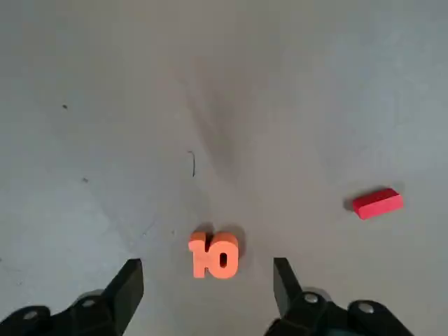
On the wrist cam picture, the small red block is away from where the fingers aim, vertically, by 2.4 centimeters up.
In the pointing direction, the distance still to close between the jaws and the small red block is 4.8 centimeters.
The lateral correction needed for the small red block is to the right.
